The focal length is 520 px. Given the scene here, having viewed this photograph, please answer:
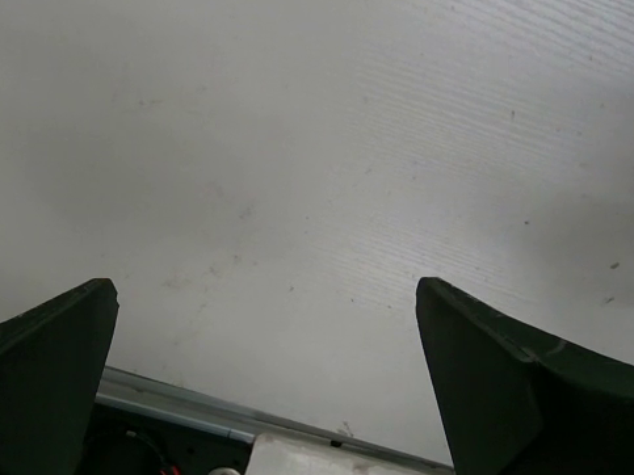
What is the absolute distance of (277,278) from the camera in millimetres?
363

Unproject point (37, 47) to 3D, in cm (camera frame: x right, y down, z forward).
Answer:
(-17.0, -11.6, 29.8)

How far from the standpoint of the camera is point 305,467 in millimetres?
433

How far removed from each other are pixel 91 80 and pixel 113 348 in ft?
0.663

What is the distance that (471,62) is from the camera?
30.5 cm

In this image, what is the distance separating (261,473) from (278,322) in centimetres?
15.1

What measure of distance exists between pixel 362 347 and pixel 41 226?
0.248 metres

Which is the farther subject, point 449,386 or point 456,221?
point 456,221

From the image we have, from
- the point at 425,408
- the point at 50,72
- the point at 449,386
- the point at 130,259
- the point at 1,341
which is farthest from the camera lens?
the point at 425,408

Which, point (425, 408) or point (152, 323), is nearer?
point (152, 323)

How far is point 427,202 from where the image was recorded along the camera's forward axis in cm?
34.0

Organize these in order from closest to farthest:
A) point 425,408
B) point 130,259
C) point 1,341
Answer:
point 1,341, point 130,259, point 425,408

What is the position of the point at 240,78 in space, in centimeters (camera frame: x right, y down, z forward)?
(-4.6, -9.7, 30.7)

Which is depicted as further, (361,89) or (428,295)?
(361,89)

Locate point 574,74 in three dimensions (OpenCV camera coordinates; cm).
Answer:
(15.0, -9.6, 30.8)

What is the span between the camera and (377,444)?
1.400 ft

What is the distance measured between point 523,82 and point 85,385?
0.944 feet

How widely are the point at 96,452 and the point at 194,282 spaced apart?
6.06 inches

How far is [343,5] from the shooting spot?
291 millimetres

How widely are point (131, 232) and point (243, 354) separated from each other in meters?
0.125

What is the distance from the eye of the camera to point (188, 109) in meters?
0.315

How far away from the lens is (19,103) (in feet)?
1.024

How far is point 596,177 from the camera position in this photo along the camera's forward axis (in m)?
0.334
